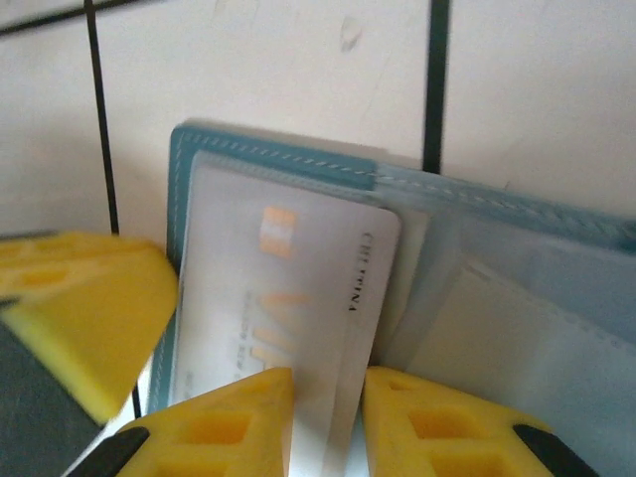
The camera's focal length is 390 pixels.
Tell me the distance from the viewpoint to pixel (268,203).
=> Maybe 9 cm.
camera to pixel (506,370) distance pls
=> 8 cm, roughly.
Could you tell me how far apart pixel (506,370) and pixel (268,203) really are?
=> Around 6 cm, point to point.
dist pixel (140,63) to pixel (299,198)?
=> They're about 6 cm apart.
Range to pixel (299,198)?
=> Estimated at 9 cm.
